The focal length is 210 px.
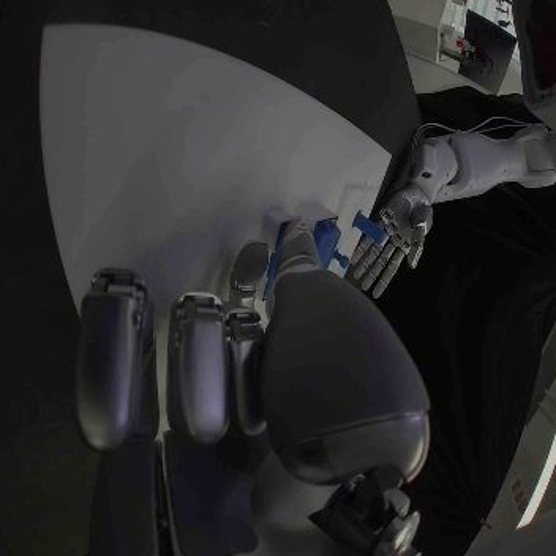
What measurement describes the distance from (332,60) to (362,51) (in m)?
0.051

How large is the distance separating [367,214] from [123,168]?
0.338 metres

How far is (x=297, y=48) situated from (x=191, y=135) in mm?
78

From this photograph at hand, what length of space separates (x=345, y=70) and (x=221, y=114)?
118 mm

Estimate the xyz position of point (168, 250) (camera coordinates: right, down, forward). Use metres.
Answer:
(-0.054, -0.011, 0.096)

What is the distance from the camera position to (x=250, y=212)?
0.130 meters

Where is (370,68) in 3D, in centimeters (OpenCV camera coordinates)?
(9.1, -16.2, 15.7)

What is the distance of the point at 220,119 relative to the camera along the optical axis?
8.6 centimetres

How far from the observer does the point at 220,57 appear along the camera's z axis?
0.234 feet

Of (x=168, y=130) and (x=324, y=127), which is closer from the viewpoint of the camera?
(x=168, y=130)

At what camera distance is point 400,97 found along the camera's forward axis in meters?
0.244

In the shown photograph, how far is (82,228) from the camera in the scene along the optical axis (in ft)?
0.193

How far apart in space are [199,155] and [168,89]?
1.13 inches

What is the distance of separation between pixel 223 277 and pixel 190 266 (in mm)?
29

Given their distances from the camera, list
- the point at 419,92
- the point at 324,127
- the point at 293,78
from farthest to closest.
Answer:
the point at 419,92 > the point at 324,127 > the point at 293,78

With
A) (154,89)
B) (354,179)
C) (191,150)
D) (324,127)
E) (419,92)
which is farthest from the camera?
(419,92)

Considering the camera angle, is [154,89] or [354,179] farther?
[354,179]

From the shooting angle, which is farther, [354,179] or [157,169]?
[354,179]

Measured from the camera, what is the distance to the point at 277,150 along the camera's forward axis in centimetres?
12.3

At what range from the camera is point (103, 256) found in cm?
7.0

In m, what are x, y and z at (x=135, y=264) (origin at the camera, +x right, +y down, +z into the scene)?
(-0.065, -0.005, 0.083)

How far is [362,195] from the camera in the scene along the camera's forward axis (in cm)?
26.4

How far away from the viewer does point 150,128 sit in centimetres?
6.5
